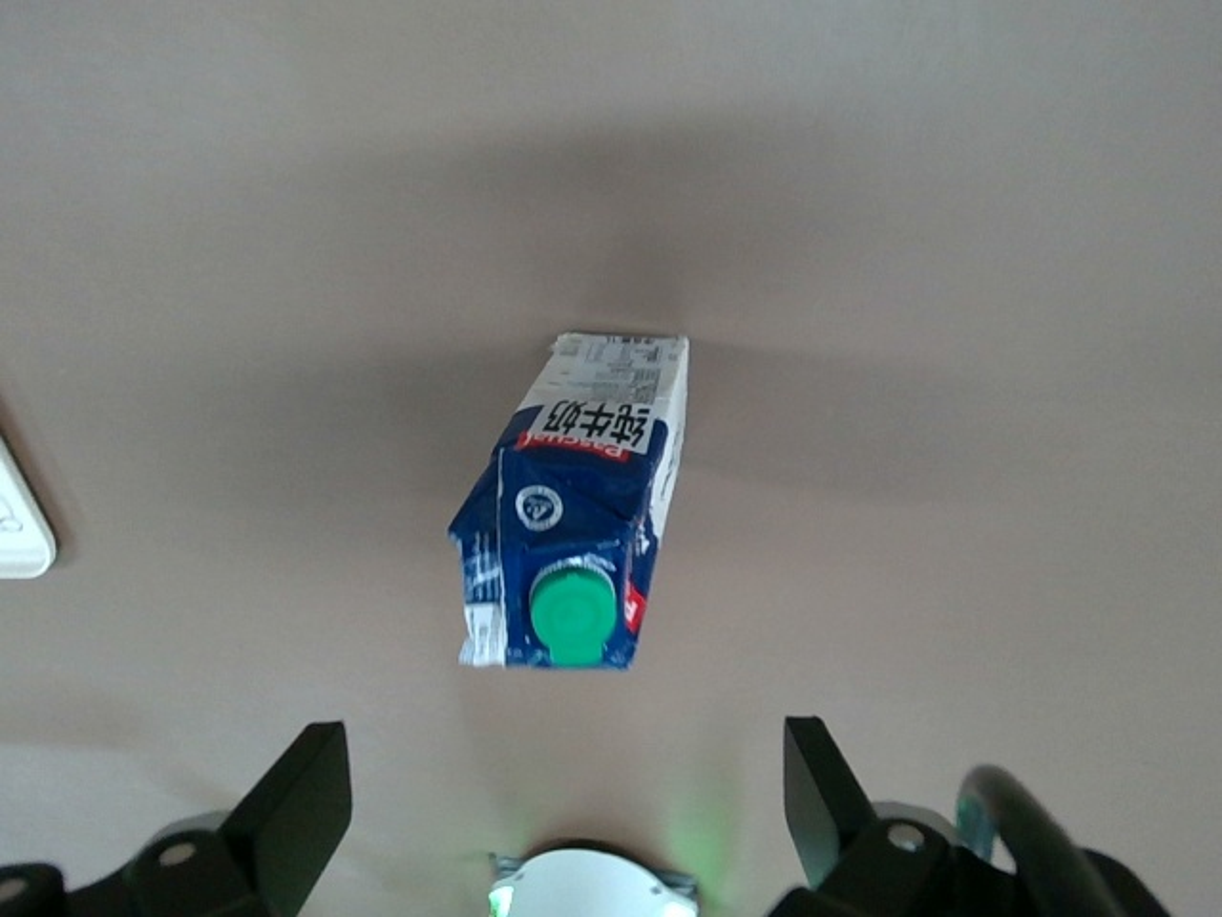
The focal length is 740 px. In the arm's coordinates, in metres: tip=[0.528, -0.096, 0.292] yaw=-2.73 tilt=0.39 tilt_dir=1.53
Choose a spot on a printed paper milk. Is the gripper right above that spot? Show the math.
Printed paper milk: at (569, 501)
Spot straight below the gripper: (655, 425)
Offset right in the picture ≈ -0.024 m
Offset up in the picture ≈ -0.008 m
Picture right, in the arm's axes = (cos(yaw), sin(yaw)) = (cos(-2.73), sin(-2.73)) = (-0.916, -0.400)
Picture up, in the arm's axes = (-sin(yaw), cos(yaw)) = (0.400, -0.916)
Move = offset right × picture right + offset up × picture up = -0.024 × (-0.916, -0.400) + (-0.008) × (0.400, -0.916) = (0.019, 0.017) m
Target = tip + move = (0.528, -0.096) + (0.019, 0.017) = (0.547, -0.079) m
Distance to move = √(0.019² + 0.017²) = 0.025 m
Lined up (within 0.02 m)? 0.025 ≥ 0.02, so no
